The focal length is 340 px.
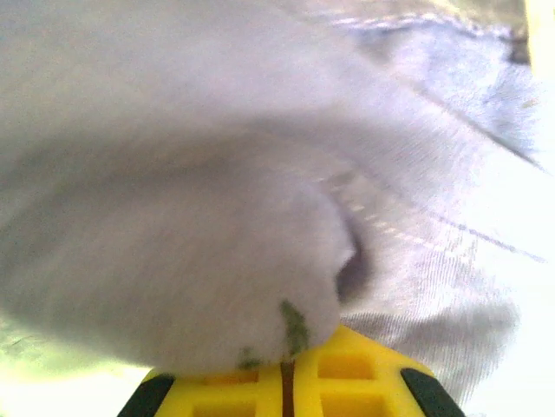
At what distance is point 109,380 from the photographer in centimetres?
9.6

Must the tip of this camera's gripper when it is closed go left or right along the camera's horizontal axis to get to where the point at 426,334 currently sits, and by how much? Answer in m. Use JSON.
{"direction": "right", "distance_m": 0.048}

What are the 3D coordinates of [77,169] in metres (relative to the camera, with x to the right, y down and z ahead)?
(-0.052, -0.010, 0.085)

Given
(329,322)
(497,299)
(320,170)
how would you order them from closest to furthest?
(329,322)
(320,170)
(497,299)

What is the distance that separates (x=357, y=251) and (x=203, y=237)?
0.164 feet

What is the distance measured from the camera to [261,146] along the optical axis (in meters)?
0.099

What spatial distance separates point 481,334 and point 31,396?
14.4 centimetres

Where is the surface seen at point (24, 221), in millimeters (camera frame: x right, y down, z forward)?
(-60, 3, 79)

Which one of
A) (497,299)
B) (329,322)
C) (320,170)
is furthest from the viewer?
(497,299)

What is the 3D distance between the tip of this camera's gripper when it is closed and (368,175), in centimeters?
5.6

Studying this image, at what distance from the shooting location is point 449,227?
117 mm

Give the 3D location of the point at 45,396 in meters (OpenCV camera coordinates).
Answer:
(-0.065, 0.051, 0.092)

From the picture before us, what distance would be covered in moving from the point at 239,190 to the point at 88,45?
55 millimetres

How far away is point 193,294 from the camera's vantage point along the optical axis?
0.228 feet

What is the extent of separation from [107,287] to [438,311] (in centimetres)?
10.3

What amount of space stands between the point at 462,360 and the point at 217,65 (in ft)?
0.414

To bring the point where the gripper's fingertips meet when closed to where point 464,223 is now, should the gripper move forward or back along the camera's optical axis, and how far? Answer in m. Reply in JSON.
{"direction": "forward", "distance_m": 0.026}

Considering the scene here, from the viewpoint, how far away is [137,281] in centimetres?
7.1

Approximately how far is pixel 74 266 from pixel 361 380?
66mm

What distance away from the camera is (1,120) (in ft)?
0.266

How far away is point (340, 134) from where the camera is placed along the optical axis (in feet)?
0.357

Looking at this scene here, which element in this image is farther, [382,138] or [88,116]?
[382,138]

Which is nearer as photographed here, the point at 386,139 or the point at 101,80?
the point at 101,80

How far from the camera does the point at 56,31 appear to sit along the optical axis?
0.276 ft

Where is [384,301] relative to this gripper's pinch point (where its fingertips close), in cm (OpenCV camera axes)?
(3.1, -0.5, 1.3)

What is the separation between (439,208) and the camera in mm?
117
